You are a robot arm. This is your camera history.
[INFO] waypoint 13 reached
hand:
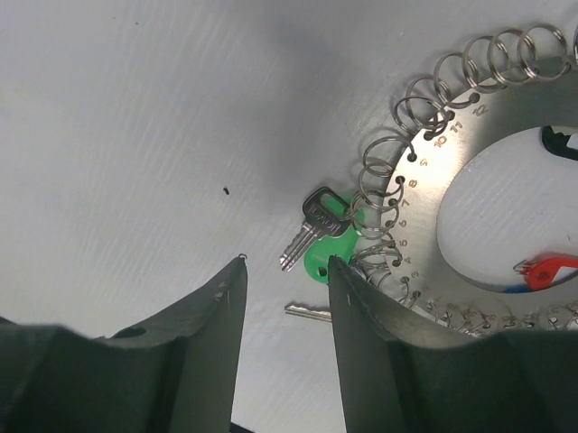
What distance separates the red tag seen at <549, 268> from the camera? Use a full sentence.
Along the camera's viewing axis, the red tag seen at <549, 268> is 17.9 centimeters out.
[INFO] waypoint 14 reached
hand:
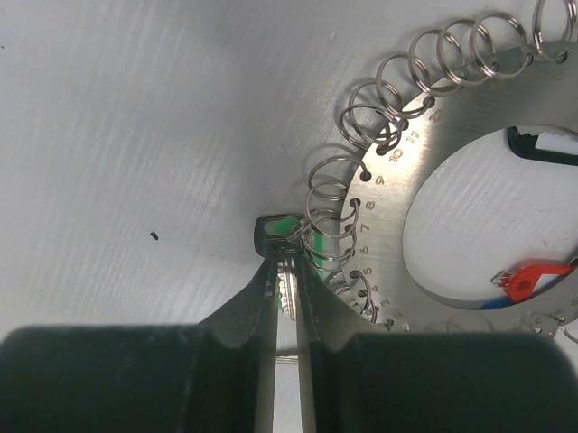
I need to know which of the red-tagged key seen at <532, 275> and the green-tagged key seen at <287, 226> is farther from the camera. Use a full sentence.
Of the red-tagged key seen at <532, 275> and the green-tagged key seen at <287, 226>, the one with the larger depth is the red-tagged key.
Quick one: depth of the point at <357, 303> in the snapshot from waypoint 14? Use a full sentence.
The range from the camera to the point at <357, 303> in the snapshot from waypoint 14 is 16.2 centimeters.
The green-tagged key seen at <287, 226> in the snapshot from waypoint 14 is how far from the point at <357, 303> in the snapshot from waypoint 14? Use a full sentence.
The direct distance between the point at <357, 303> in the snapshot from waypoint 14 and the green-tagged key seen at <287, 226> in the snapshot from waypoint 14 works out to 5.3 centimeters.
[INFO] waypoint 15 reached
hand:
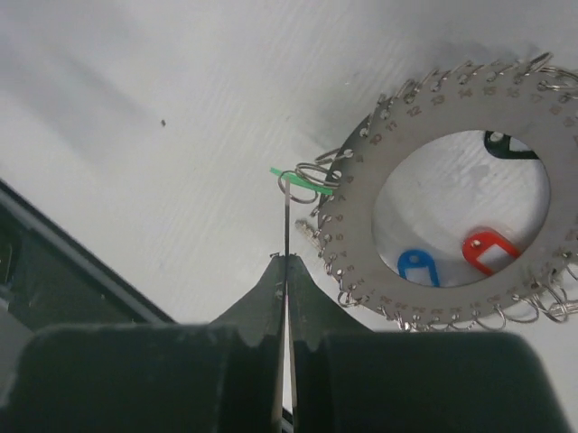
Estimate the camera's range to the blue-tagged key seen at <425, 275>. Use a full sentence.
The estimated depth of the blue-tagged key seen at <425, 275> from the camera is 21.6 centimeters.
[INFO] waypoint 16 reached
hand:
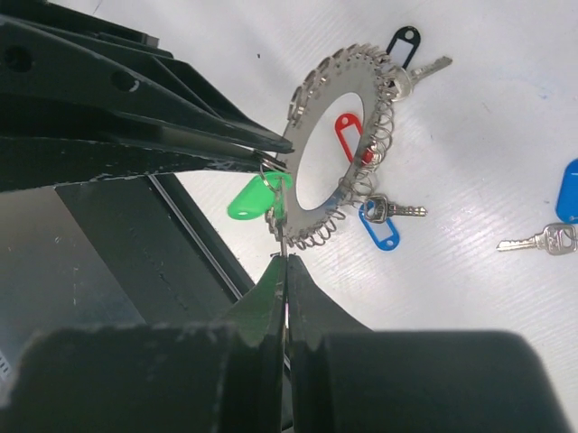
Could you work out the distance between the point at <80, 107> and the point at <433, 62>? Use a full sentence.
The point at <80, 107> and the point at <433, 62> are 25.1 centimeters apart.
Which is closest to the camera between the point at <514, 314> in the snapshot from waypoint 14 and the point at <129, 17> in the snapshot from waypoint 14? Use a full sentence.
Checking the point at <514, 314> in the snapshot from waypoint 14 against the point at <129, 17> in the snapshot from waypoint 14, the one with less depth is the point at <129, 17> in the snapshot from waypoint 14.
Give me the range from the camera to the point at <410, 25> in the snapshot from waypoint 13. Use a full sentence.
In camera coordinates, the point at <410, 25> in the snapshot from waypoint 13 has a depth of 13.8 centimeters.
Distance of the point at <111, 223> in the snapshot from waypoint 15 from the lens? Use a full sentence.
The distance from the camera to the point at <111, 223> in the snapshot from waypoint 15 is 29.4 centimeters.
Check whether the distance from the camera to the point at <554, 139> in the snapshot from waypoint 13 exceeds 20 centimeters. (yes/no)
no
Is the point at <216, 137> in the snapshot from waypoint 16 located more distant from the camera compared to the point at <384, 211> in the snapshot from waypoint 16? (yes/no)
no
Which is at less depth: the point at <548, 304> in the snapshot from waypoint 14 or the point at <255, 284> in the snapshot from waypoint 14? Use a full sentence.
In the depth comparison of the point at <548, 304> in the snapshot from waypoint 14 and the point at <255, 284> in the snapshot from waypoint 14, the closer one is the point at <255, 284> in the snapshot from waypoint 14.
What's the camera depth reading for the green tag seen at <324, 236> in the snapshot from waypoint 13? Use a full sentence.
In camera coordinates, the green tag seen at <324, 236> in the snapshot from waypoint 13 has a depth of 17.8 centimeters.
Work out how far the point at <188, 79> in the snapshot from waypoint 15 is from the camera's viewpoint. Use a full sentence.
The point at <188, 79> in the snapshot from waypoint 15 lies at roughly 22.1 centimeters from the camera.
